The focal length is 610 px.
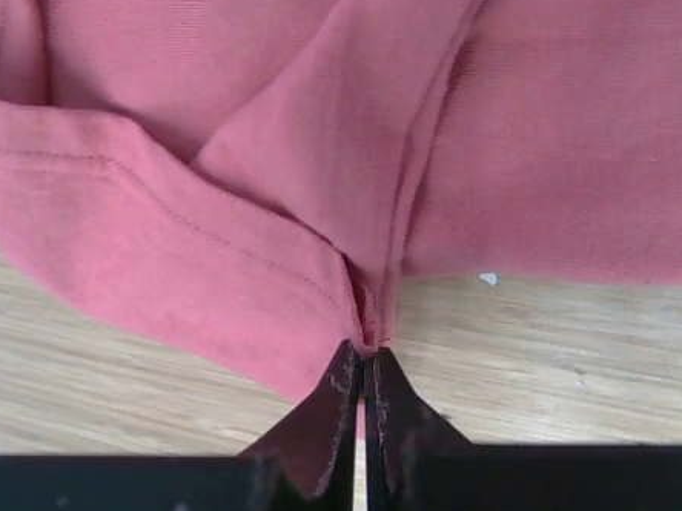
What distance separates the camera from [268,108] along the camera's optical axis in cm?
14.3

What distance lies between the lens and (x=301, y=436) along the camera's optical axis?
0.293 ft

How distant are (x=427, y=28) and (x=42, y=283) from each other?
139mm

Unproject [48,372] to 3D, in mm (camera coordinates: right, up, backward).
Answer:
(-114, -46, -240)

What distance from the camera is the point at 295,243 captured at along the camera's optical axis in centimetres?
15.4

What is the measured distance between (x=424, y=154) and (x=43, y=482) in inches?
4.46

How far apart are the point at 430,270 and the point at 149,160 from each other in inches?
3.12

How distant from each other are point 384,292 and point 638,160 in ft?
0.221

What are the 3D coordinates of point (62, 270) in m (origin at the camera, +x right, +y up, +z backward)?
(-0.084, -0.005, -0.187)

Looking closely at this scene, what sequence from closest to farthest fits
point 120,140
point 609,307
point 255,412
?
point 609,307 → point 120,140 → point 255,412

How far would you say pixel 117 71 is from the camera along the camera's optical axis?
0.160 meters

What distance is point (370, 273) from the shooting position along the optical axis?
15.2cm

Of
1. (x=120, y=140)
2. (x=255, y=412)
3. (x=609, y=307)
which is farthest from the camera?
(x=255, y=412)

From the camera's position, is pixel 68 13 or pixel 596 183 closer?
pixel 596 183

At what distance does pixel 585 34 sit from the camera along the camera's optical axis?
0.116m

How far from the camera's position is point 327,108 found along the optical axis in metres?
0.135

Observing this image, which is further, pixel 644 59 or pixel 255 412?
pixel 255 412

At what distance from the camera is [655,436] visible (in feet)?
0.505

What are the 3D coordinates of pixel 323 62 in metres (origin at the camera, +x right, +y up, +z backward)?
(-0.004, 0.041, -0.131)

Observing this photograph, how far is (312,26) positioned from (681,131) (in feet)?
0.262

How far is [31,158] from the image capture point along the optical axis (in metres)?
0.167

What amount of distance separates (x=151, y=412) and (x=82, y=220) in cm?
8.5
